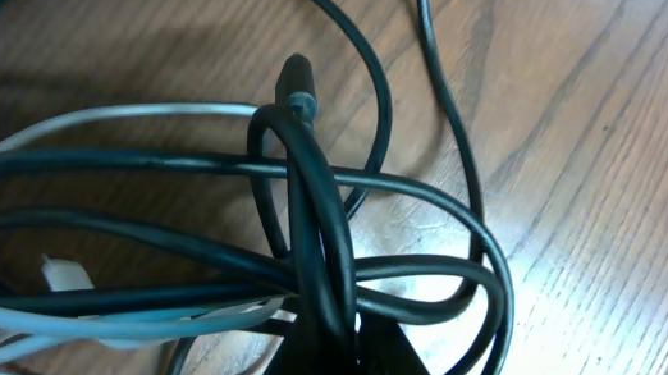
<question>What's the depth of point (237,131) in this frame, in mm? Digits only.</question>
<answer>144</answer>
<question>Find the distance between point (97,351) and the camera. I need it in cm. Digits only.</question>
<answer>13.7</answer>
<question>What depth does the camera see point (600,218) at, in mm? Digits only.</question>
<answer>183</answer>
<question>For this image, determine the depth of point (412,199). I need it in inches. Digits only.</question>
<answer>6.3</answer>
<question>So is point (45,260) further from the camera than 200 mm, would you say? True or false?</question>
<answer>false</answer>
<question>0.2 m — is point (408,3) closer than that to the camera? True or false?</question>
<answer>true</answer>
